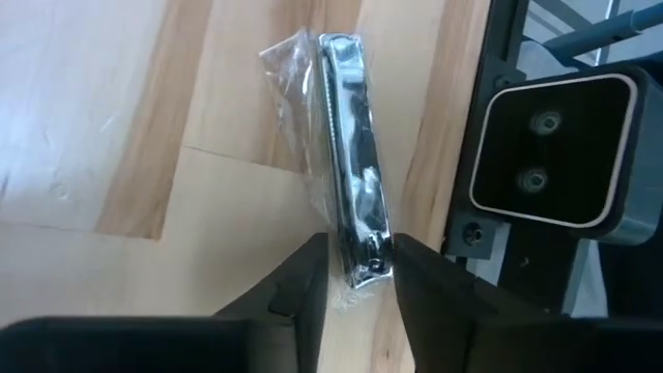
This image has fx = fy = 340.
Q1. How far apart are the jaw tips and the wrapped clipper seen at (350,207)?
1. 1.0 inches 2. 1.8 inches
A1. 1. 1.0 inches

